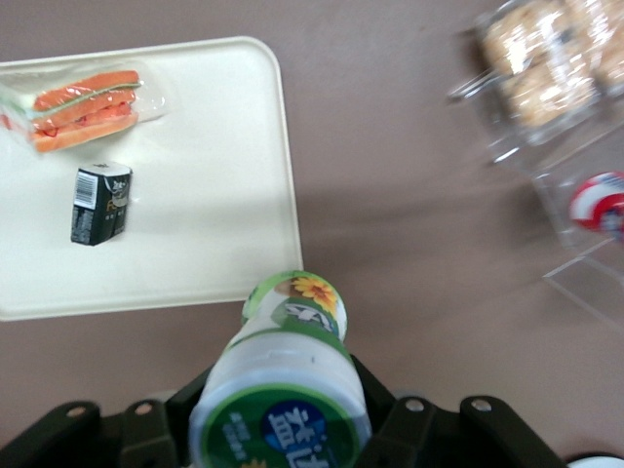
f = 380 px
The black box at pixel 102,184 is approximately 5.2 cm in width.
